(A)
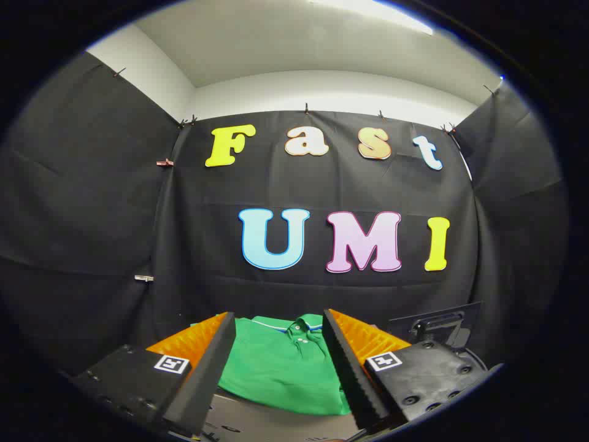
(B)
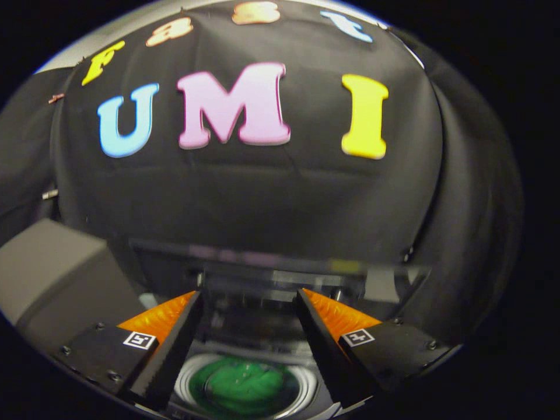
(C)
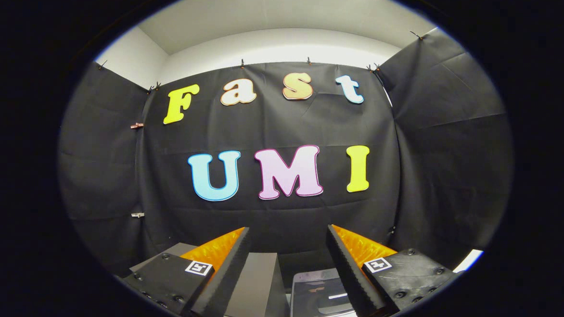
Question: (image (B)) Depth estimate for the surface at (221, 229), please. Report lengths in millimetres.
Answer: From where the picture was taken, the surface at (221, 229) is about 726 millimetres away.

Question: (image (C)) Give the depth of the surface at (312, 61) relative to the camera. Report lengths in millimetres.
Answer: The surface at (312, 61) has a depth from the camera of 1057 millimetres.

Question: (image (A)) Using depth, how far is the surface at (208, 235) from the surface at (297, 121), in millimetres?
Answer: As the crow flies, the surface at (208, 235) to the surface at (297, 121) is 1030 millimetres.

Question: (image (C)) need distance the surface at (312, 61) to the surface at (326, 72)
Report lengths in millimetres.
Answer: The straight-line distance between the surface at (312, 61) and the surface at (326, 72) is 212 millimetres.

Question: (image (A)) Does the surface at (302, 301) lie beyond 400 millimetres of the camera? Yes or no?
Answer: yes

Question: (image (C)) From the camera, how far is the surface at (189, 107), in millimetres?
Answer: The surface at (189, 107) lies at roughly 984 millimetres from the camera.

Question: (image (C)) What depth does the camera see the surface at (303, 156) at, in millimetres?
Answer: The surface at (303, 156) is at a depth of 863 millimetres.

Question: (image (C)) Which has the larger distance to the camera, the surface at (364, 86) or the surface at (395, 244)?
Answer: Of the two, the surface at (364, 86) and the surface at (395, 244), the farther is the surface at (364, 86).

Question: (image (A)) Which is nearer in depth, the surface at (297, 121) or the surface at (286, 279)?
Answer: Between the surface at (297, 121) and the surface at (286, 279), the one more in the foreground is the surface at (286, 279).

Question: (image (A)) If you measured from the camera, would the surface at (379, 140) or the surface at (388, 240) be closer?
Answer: Measured from the camera, the closer of the surface at (379, 140) and the surface at (388, 240) is the surface at (388, 240).

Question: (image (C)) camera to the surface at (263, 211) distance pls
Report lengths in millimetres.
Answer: Seen from the camera, the surface at (263, 211) lies at a depth of 817 millimetres.

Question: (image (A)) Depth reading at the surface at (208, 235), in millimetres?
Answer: The depth of the surface at (208, 235) is 1074 millimetres.

